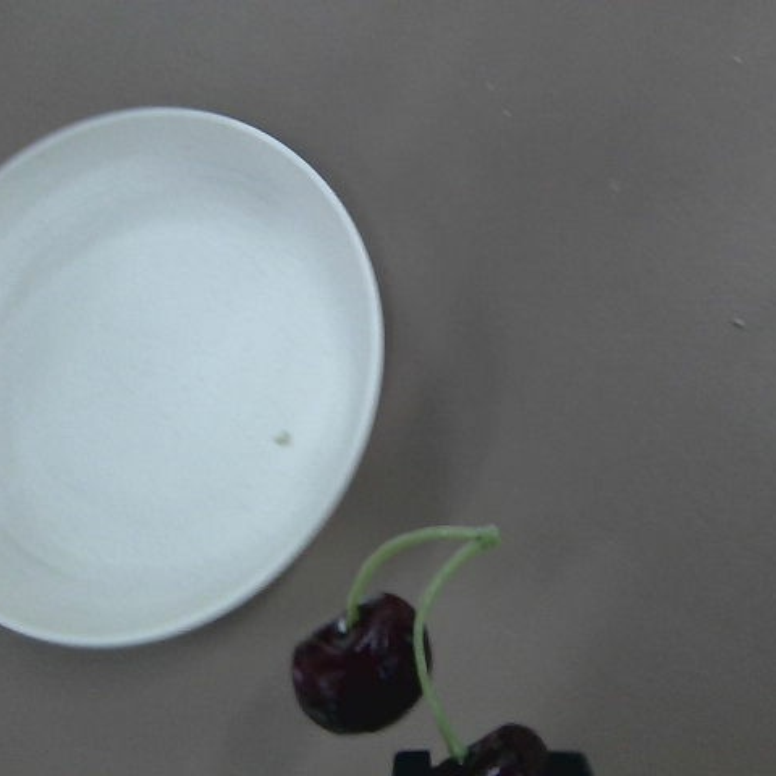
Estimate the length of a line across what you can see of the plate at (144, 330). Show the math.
Physical size ~ 19.6 cm
Opposite edges: (144, 109), (144, 641)
Size in the image = 641 - 109 = 532 px
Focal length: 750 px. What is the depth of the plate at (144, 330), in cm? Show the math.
Depth = focal length * physical size / size in the image = 750 * 19.6 / 532 = 27.6 cm
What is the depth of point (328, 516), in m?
0.271
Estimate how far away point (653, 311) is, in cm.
27.0
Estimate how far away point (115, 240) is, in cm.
30.8
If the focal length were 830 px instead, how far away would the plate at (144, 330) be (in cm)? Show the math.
Depth = focal length * physical size / size in the image = 830 * 19.6 / 532 = 30.6 cm
